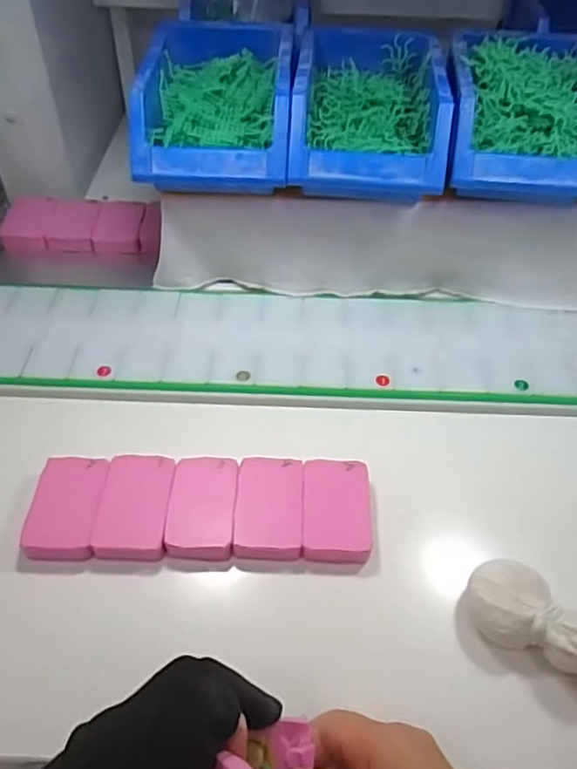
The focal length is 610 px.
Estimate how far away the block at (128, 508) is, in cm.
41.9
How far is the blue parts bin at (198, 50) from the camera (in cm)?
52.4
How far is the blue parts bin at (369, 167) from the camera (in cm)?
52.6
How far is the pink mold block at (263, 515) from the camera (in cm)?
42.2
